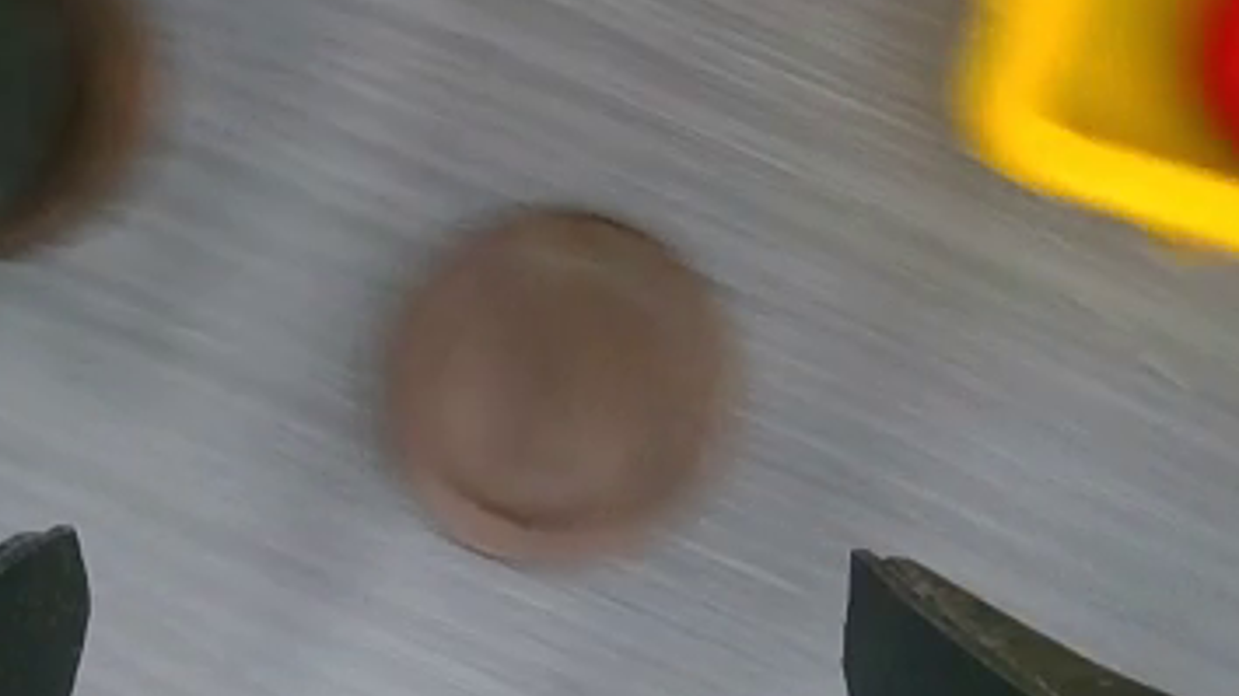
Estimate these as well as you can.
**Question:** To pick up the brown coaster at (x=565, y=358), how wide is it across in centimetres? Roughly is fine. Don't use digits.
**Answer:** eight centimetres

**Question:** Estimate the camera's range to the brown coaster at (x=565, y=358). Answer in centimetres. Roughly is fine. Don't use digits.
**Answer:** thirty-four centimetres

